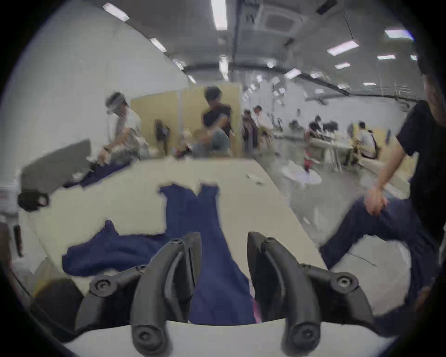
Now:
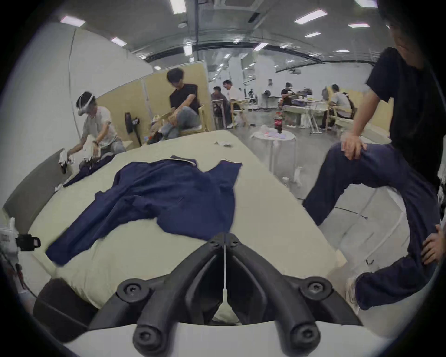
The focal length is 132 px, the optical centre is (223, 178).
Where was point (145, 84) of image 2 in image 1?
[181, 97]
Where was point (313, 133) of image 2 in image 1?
[335, 170]
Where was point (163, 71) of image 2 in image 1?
[200, 86]
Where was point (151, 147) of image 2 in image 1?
[179, 163]
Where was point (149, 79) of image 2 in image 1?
[185, 92]
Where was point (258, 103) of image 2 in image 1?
[284, 131]
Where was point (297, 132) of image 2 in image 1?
[320, 169]
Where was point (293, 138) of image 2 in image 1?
[320, 182]
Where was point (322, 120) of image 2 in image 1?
[345, 158]
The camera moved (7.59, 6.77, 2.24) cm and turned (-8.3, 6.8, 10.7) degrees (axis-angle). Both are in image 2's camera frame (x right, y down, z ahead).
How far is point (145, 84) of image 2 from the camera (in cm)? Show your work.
Same point in image 1: (181, 97)
Lens distortion: too large to triangulate
Depth ≈ 148.0 cm
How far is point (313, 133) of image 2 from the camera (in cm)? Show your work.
Same point in image 1: (335, 170)
Lens distortion: too large to triangulate
Depth ≈ 237.7 cm
